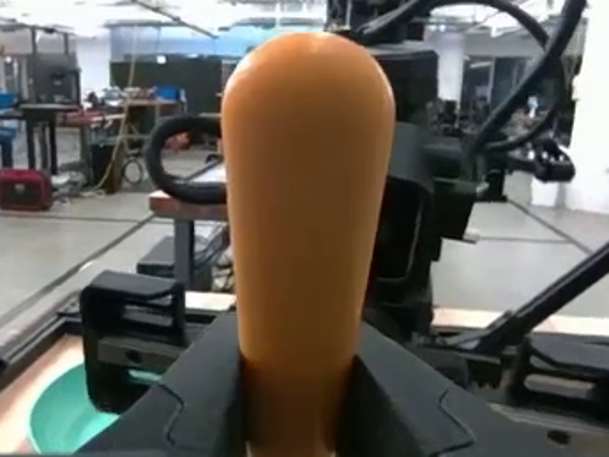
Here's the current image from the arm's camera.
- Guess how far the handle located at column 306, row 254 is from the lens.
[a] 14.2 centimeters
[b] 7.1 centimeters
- b
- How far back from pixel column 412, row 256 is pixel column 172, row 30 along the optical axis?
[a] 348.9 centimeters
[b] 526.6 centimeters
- b
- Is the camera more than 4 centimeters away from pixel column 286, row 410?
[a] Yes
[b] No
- a
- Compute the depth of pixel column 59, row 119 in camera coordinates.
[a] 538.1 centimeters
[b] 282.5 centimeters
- a
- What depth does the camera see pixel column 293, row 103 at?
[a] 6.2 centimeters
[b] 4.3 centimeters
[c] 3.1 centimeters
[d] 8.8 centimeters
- a
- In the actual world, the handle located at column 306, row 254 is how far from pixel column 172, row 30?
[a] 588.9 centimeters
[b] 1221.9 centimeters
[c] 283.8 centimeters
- a
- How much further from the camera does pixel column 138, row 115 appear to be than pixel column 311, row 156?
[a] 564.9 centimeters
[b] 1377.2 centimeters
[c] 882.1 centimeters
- a
